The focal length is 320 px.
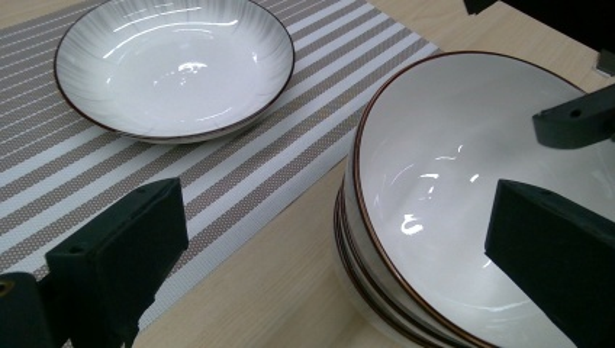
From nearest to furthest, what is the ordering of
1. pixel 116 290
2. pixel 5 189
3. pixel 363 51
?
1. pixel 116 290
2. pixel 5 189
3. pixel 363 51

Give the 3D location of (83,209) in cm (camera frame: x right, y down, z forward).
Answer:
(-14.9, 2.3, 20.8)

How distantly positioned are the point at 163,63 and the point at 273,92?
107 millimetres

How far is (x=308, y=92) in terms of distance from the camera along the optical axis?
0.29 meters

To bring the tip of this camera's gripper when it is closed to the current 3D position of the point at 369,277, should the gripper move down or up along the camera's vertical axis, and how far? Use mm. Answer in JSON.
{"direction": "down", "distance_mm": 34}

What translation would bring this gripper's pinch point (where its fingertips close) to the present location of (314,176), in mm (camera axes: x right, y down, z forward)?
(-5, -6, 130)

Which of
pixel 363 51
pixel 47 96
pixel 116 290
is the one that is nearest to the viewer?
pixel 116 290

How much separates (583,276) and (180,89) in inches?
10.80

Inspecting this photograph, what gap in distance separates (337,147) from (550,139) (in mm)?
158

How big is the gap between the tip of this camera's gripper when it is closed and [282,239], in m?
0.11

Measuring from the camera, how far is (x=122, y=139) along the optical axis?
239mm

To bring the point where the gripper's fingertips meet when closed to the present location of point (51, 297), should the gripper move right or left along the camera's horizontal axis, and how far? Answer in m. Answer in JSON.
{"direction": "left", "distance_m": 0.056}

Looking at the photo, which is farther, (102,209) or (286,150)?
(286,150)

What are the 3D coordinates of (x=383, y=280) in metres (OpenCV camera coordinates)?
(0.027, 0.038, 0.113)

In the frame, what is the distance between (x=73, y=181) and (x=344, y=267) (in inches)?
7.72

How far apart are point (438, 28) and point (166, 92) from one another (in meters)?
0.31

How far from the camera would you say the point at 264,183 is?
235mm

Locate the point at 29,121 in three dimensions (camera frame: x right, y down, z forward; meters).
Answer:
(-0.212, -0.041, 0.238)

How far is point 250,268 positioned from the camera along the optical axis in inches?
7.96

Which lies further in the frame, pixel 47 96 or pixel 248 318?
pixel 47 96

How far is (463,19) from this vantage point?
1.276ft

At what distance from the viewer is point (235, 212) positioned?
0.723ft

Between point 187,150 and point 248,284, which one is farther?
point 187,150

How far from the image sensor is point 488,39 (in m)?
0.37

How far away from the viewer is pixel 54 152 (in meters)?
0.23

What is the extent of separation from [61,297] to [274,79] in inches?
9.33

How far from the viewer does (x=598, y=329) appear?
63mm
